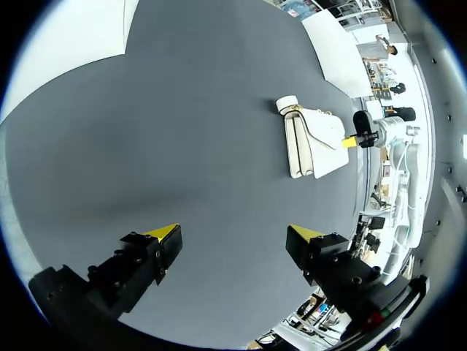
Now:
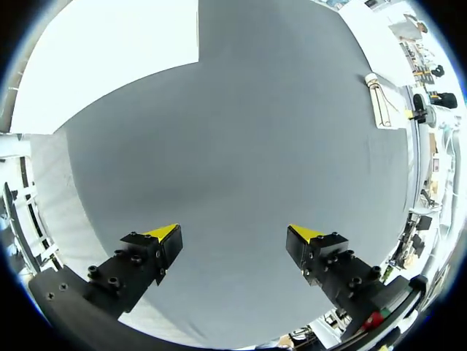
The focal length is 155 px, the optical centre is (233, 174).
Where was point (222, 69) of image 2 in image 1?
[149, 63]
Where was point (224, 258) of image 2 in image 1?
hidden
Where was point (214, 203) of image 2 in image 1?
[126, 219]
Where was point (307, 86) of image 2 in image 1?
[244, 86]
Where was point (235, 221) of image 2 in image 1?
hidden
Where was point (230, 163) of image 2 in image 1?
[141, 172]
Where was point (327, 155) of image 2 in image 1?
[262, 163]
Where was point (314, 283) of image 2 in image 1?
on the gripper
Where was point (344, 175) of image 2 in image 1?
[284, 185]
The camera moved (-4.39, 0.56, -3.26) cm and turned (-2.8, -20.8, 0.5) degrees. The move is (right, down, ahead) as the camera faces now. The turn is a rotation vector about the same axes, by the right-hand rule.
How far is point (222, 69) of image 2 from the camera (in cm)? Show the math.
Same point in image 1: (149, 63)
Lens distortion: too large to triangulate
Depth by eye ≈ 21.5 cm
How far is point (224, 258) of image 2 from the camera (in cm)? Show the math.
Same point in image 1: hidden, so can't triangulate
Depth by eye ≈ 25.7 cm
